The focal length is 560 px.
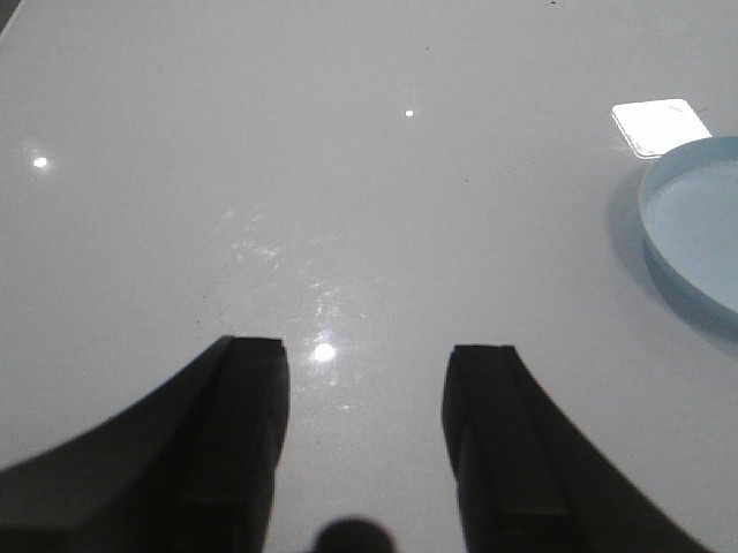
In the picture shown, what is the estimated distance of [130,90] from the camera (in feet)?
1.834

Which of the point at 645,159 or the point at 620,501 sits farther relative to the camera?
the point at 645,159

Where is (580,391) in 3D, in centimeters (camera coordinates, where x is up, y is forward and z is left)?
(-8.2, 33.2, -12.3)

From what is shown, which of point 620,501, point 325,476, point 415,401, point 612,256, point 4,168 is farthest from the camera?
point 4,168

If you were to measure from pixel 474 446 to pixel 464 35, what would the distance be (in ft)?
1.875

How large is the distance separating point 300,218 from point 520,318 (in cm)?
17.9

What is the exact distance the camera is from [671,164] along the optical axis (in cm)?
43.4

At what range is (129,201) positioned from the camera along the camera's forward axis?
456 millimetres

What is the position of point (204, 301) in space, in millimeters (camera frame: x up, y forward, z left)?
(-35, 388, 113)

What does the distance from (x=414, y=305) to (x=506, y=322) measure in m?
0.060

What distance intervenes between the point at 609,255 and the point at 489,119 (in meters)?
0.170

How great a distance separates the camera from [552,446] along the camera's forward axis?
0.084m

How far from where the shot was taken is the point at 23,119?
537 mm

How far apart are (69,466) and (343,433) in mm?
264

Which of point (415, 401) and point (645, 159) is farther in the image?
point (645, 159)

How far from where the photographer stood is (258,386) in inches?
3.96

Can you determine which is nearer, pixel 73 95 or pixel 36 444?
pixel 36 444

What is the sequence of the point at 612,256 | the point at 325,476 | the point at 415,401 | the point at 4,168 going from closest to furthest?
1. the point at 325,476
2. the point at 415,401
3. the point at 612,256
4. the point at 4,168

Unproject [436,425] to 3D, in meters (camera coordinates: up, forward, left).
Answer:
(-0.099, 0.322, -0.038)

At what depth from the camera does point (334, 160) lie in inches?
18.74

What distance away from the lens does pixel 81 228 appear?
1.441 feet

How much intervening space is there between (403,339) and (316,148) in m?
0.204

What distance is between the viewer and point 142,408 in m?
0.087
